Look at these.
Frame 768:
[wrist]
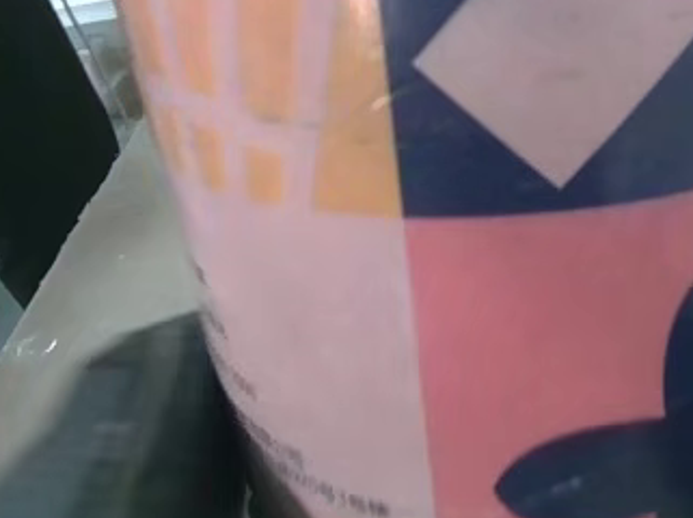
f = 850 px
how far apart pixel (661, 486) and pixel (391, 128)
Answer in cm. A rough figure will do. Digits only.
3

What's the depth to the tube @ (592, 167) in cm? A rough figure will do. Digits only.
5

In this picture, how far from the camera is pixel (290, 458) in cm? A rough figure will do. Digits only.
7

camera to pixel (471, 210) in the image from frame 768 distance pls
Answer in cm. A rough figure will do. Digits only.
5

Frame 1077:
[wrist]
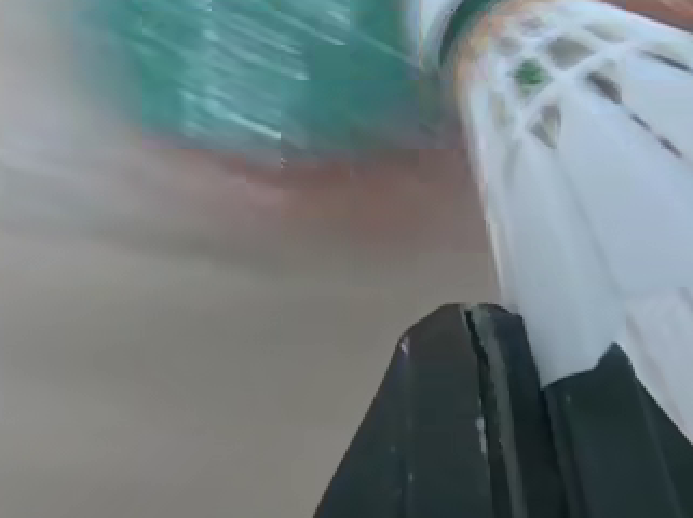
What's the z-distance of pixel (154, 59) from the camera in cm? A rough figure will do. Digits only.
21

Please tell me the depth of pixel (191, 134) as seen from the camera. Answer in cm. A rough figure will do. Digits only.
21

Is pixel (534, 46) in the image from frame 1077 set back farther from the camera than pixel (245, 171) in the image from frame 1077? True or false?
False.

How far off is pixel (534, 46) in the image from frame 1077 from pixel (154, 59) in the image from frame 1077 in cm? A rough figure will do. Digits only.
13

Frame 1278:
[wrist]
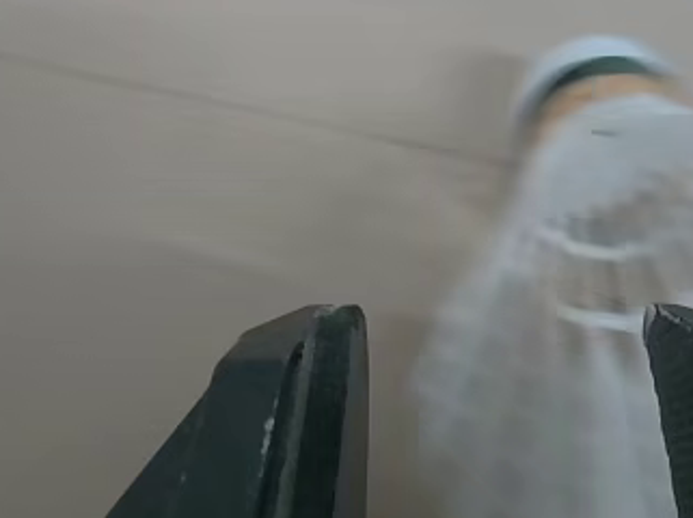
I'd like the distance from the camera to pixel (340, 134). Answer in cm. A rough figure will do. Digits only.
14

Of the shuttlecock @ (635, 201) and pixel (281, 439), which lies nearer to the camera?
pixel (281, 439)

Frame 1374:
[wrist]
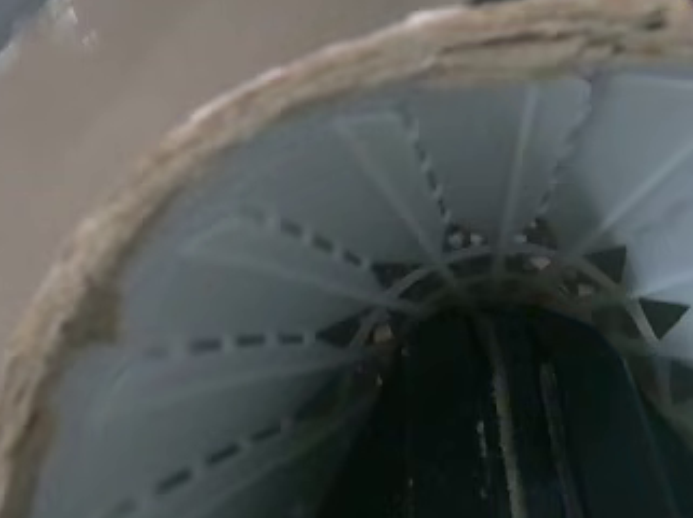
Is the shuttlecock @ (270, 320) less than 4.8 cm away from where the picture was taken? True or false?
False.

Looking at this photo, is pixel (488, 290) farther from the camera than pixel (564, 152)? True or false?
True.

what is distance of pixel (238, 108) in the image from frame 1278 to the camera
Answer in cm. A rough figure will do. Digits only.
14

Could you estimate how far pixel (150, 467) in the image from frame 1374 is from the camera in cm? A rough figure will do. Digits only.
7

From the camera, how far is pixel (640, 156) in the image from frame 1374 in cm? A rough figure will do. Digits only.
7

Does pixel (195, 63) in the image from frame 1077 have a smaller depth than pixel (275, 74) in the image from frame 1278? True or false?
False.

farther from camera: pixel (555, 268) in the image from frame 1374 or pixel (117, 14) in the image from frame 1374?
pixel (117, 14) in the image from frame 1374

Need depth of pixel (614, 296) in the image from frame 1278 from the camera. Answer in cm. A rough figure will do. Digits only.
14

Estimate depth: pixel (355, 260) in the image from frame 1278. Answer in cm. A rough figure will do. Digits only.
12

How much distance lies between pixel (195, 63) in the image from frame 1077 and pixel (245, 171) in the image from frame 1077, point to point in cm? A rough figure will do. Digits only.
3

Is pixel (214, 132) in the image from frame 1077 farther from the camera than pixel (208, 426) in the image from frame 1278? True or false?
True.

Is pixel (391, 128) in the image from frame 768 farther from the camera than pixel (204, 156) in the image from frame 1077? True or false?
False.

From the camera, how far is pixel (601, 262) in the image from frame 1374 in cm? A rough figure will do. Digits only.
8

